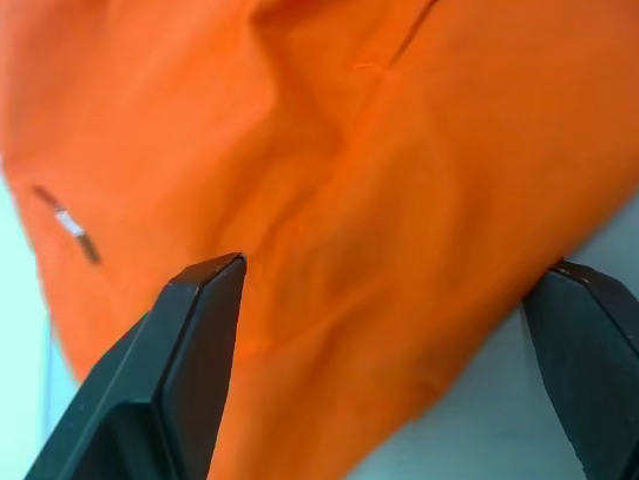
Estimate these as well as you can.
What's farther from the viewpoint: the surface at x=110, y=13 or the surface at x=522, y=322? Return JSON. -> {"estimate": "surface at x=110, y=13"}
What distance separates the surface at x=491, y=346 from the camera? Answer in millimeters. Return JSON. -> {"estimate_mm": 92}
At what distance from the camera does the surface at x=294, y=326 appear? Answer in millimeters. Return JSON. -> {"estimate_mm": 105}
In this picture, how far from the camera is the surface at x=213, y=264? Answer in millimeters. Return JSON. -> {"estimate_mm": 93}
Give the depth of the surface at x=442, y=406 relative to the camera. Answer in millimeters. Return JSON. -> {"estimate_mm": 95}
How far from the camera would you say the surface at x=515, y=244 is? Answer in millimeters. Return JSON. -> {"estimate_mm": 86}
Say how far the surface at x=491, y=346 is from the surface at x=294, y=326. Answer in millimeters. Return JSON. -> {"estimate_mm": 42}
